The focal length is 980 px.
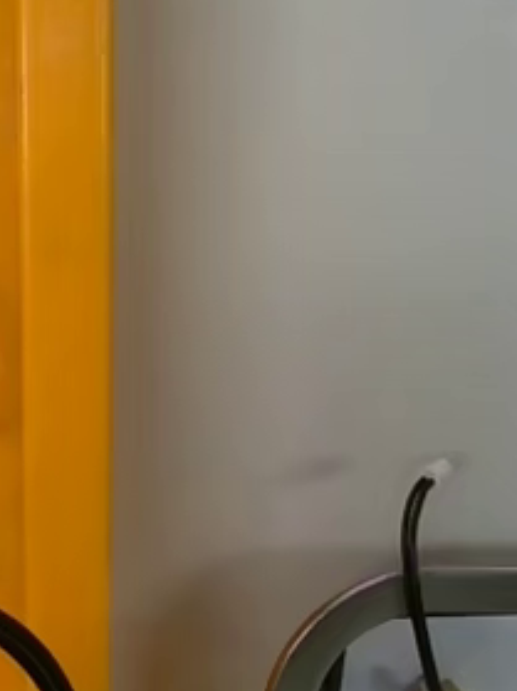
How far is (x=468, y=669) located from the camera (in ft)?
0.891

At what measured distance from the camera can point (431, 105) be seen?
0.253 metres

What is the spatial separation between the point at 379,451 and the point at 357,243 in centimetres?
5.4

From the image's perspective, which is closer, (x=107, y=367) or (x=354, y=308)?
(x=107, y=367)

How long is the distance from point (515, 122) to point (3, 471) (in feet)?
0.507

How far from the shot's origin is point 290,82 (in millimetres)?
246

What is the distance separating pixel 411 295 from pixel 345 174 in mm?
35

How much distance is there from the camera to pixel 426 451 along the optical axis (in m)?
0.264

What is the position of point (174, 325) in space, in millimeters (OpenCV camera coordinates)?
(-22, -5, 248)

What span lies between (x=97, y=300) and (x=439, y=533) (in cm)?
13.3

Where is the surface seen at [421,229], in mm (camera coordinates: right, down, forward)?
(40, -29, 256)

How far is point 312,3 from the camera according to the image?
244 millimetres

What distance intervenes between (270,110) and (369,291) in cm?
5.1

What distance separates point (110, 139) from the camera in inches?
6.86

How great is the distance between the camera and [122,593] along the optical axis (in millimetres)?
253

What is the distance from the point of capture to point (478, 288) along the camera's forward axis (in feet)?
0.856

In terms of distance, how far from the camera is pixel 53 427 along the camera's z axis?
178mm

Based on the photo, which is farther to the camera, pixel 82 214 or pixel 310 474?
pixel 310 474

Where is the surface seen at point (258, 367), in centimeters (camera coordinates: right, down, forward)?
(0.0, 0.6, 25.3)
